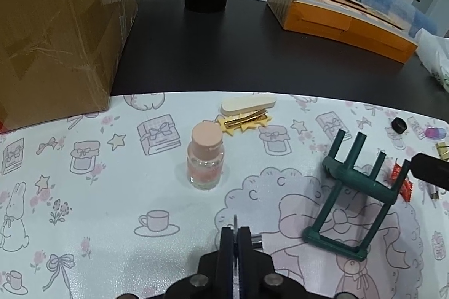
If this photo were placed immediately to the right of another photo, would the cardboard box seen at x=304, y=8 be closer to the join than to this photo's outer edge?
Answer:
no
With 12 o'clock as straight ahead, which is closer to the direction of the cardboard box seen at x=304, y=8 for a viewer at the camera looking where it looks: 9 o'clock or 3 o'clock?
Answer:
3 o'clock
